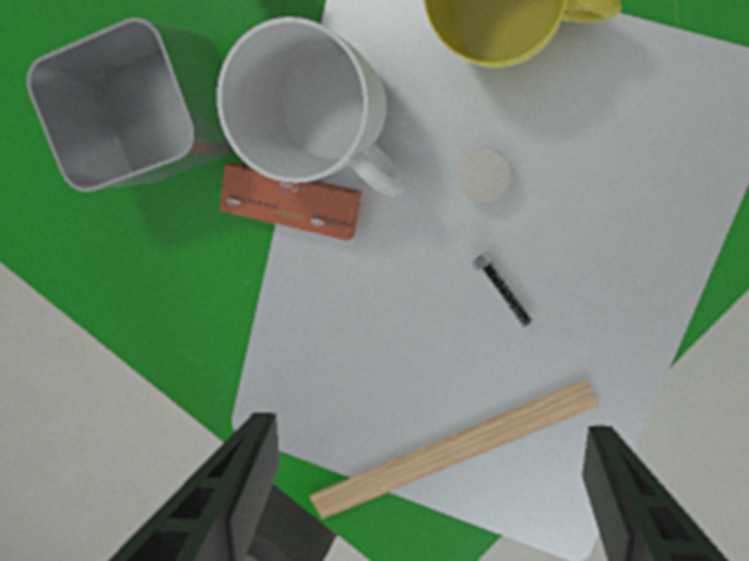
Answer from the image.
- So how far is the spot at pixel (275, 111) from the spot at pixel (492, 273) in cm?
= 17.0
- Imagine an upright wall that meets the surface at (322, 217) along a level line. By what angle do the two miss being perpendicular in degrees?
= 0
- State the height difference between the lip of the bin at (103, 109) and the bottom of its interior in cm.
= 6.3
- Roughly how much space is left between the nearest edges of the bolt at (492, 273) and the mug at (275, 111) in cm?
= 6.4
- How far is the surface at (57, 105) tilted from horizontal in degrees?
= 90
